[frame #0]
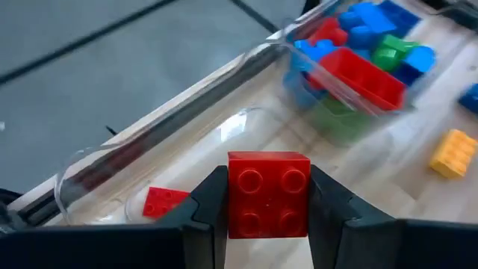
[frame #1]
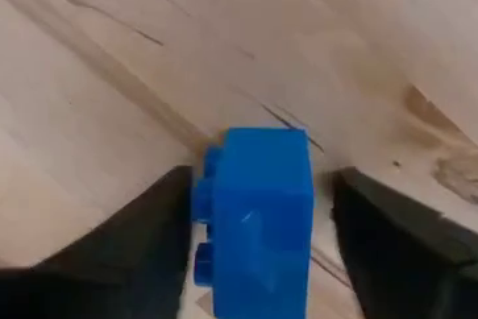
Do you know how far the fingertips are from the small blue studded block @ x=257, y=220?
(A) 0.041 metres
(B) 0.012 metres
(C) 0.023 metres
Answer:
(C) 0.023 metres
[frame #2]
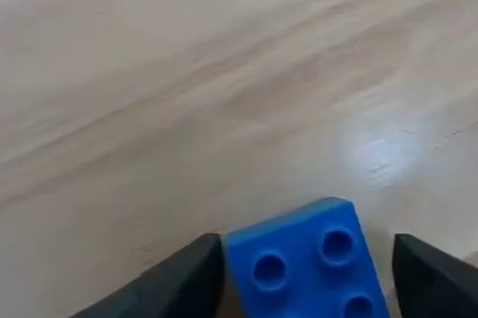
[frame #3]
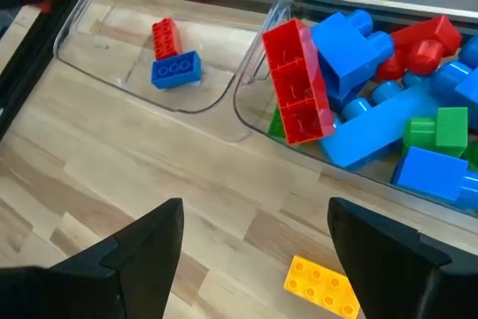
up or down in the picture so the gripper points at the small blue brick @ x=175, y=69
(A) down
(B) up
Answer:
(B) up
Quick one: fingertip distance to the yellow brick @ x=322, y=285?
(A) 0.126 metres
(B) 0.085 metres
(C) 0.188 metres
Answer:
(C) 0.188 metres
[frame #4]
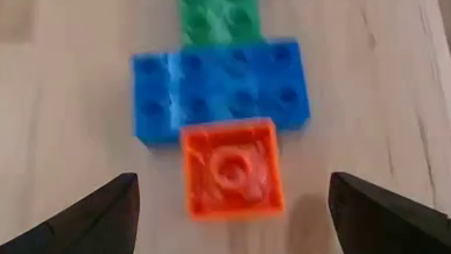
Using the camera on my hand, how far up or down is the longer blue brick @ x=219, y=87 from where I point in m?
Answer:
0.019 metres up
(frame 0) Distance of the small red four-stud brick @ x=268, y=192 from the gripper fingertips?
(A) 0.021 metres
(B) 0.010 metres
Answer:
(A) 0.021 metres
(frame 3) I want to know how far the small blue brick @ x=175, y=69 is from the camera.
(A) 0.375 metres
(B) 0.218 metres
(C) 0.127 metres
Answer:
(A) 0.375 metres
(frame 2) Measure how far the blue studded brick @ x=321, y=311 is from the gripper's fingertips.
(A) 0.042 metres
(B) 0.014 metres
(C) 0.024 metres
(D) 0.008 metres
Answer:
(C) 0.024 metres
